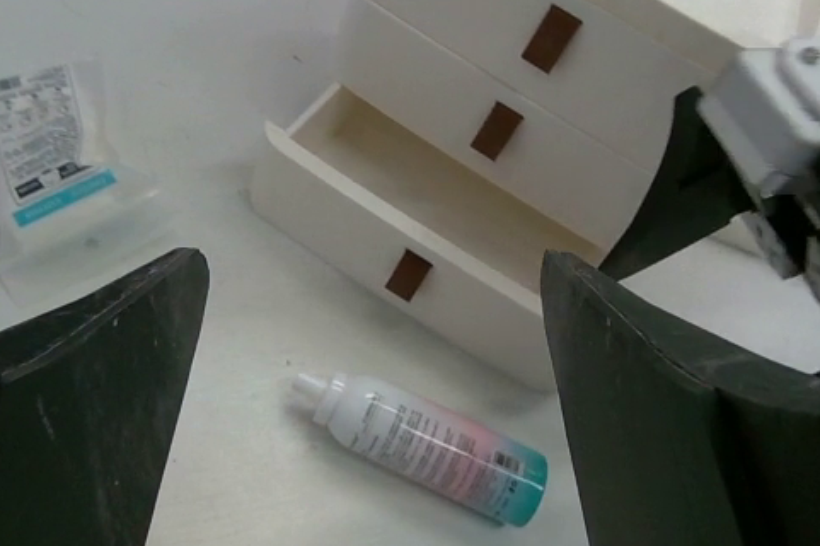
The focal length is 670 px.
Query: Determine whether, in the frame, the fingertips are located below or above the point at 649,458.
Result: above
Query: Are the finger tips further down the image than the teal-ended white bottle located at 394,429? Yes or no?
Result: no
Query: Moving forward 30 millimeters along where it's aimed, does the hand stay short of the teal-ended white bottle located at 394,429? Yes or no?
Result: yes
